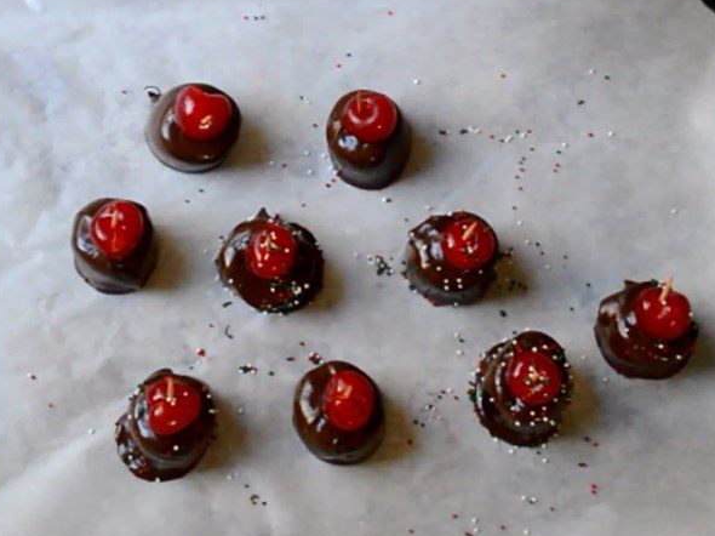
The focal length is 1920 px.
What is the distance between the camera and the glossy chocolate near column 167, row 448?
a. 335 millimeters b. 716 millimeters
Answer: b
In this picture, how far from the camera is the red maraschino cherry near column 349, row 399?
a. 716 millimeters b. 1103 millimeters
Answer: a
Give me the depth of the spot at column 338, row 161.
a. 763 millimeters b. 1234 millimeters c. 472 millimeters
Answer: a
